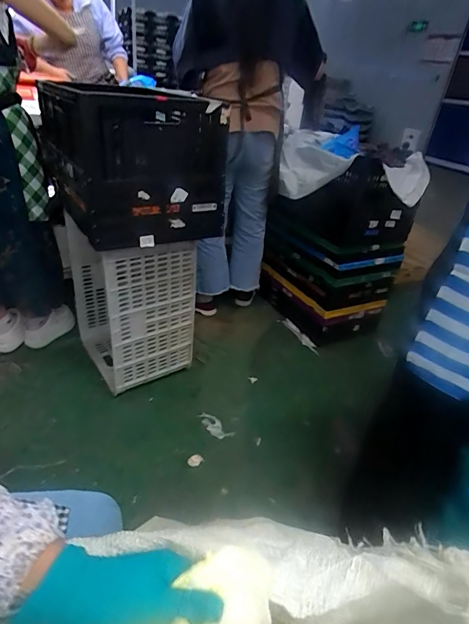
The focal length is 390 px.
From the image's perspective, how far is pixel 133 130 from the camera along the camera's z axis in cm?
108.1

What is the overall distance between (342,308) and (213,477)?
112.2 centimetres

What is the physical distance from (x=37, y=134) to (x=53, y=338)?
857 mm

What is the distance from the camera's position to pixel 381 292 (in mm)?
2158

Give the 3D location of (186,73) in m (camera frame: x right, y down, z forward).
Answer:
(-0.245, -1.213, 1.977)

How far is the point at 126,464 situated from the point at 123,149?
0.954 meters

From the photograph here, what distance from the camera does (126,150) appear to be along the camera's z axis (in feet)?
3.527

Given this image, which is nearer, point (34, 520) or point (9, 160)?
point (34, 520)

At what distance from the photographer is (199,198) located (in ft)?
4.012

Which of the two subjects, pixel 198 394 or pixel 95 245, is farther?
pixel 198 394

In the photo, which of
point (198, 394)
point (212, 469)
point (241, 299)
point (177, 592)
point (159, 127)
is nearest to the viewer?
point (177, 592)

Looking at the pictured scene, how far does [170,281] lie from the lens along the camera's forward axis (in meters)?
1.449

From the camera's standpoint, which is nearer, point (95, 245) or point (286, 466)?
point (95, 245)

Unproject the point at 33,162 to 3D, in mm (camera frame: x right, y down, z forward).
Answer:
(-728, -542, 1407)

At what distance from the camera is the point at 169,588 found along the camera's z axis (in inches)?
11.73

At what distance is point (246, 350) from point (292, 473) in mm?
759

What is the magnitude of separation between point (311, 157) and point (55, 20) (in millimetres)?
1252

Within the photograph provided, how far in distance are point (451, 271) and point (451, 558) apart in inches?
21.08

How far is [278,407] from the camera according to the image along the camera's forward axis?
1604 millimetres

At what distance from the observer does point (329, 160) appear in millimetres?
1920

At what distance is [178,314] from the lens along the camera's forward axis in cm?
153.2

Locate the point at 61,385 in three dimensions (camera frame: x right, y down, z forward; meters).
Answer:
(-0.692, 0.295, 1.556)

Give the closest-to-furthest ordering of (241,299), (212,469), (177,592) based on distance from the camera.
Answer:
(177,592), (212,469), (241,299)
